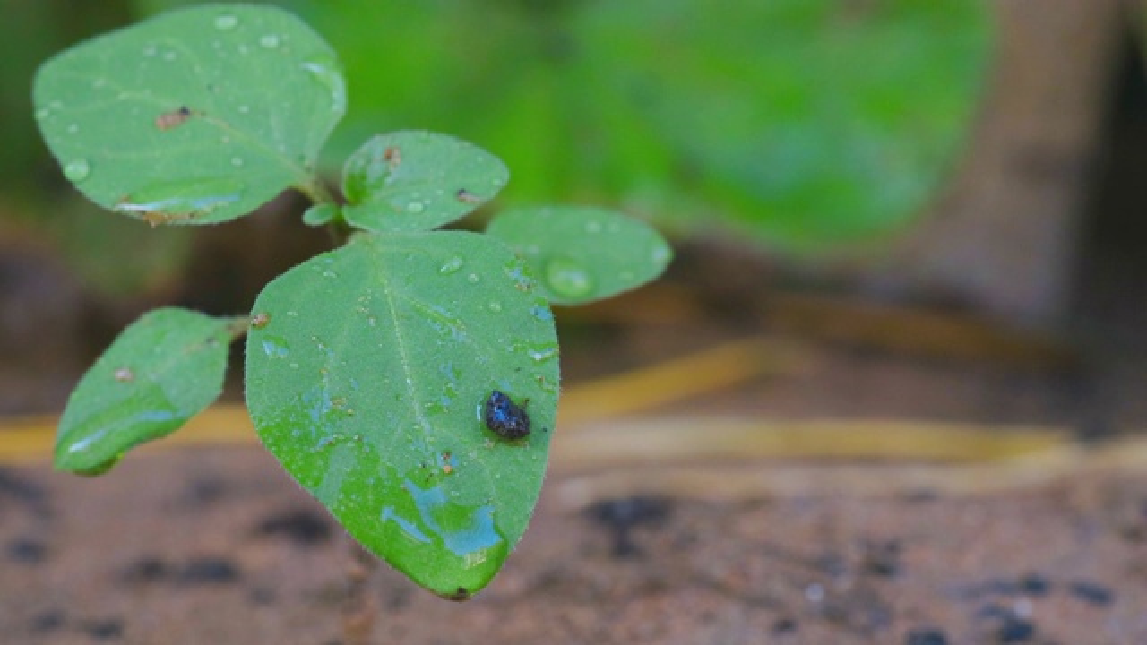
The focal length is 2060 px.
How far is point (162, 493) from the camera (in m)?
0.209
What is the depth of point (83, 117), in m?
0.146
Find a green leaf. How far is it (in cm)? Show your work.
Location: (409, 396)
Opposite edges: (355, 239), (477, 590)
Size in the image = sqrt((477 - 355)^2 + (590 - 239)^2) = 372 px
Physical size ≈ 2.3 cm
Depth = focal length * physical size / size in the image = 2060 * 2.3 / 372 = 12.7 cm
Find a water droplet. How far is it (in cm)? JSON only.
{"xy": [181, 199], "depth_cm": 14.0}
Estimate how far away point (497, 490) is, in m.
0.125
